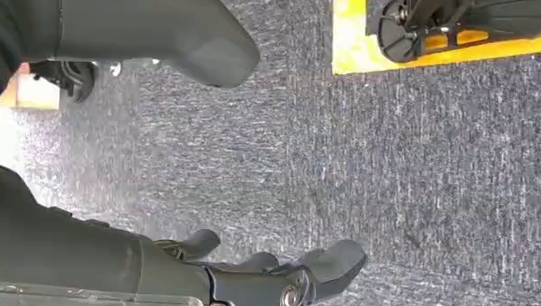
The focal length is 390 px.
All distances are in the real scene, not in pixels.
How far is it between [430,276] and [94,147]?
100.1cm

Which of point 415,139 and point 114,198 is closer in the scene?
point 415,139

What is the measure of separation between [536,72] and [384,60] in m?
0.204

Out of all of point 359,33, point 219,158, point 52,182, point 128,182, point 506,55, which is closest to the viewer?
point 506,55

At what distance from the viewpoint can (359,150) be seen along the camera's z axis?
64.7 centimetres

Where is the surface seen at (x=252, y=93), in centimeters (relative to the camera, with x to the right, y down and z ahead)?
(-3.8, -12.1, 79.0)

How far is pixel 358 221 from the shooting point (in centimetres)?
64.7

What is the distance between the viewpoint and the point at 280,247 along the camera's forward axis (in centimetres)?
74.4

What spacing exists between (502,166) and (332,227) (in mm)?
278

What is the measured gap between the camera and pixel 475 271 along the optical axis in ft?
1.775

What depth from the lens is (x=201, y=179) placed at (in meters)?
0.884

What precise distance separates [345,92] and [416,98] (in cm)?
12.0

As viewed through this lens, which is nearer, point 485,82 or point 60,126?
point 485,82

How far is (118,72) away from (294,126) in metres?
0.620

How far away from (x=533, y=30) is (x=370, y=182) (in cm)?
29.8

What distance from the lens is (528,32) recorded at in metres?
0.490

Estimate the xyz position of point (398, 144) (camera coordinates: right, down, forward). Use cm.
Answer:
(19.8, -1.3, 60.8)

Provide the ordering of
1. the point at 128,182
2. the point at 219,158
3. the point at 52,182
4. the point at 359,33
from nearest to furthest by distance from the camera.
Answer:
1. the point at 359,33
2. the point at 219,158
3. the point at 128,182
4. the point at 52,182

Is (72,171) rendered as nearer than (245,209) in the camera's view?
No

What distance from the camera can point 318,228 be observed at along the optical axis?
0.694 m

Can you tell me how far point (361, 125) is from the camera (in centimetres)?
64.6

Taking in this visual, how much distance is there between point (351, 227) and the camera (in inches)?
25.78

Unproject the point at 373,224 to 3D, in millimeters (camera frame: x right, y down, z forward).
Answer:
(166, 116, 631)
